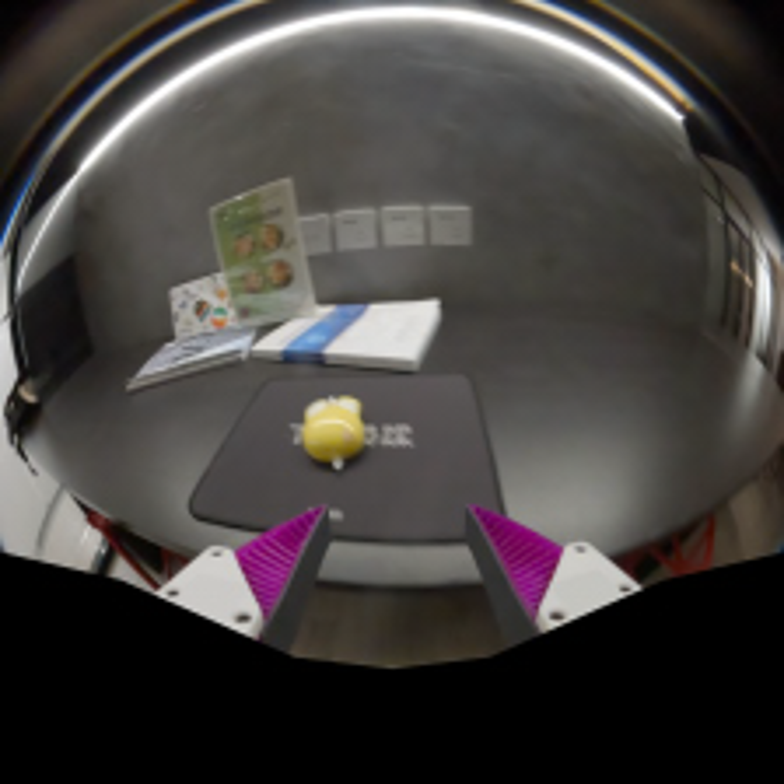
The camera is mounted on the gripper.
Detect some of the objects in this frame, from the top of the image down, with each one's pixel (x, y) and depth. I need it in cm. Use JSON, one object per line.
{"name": "white wall socket", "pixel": [449, 225], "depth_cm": 58.2}
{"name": "white wall socket", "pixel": [404, 225], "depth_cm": 59.0}
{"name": "white wall socket", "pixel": [355, 229], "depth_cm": 59.8}
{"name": "white wall socket", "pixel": [316, 236], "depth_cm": 60.9}
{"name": "magazine", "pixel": [257, 236], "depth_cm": 54.3}
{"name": "white patterned card", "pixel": [204, 306], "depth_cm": 66.2}
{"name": "white paper stack", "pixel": [393, 334], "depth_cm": 50.1}
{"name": "white paper stack", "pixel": [222, 348], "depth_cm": 55.9}
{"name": "yellow toy", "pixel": [334, 428], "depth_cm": 27.9}
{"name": "black mouse pad", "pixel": [425, 460], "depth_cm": 28.7}

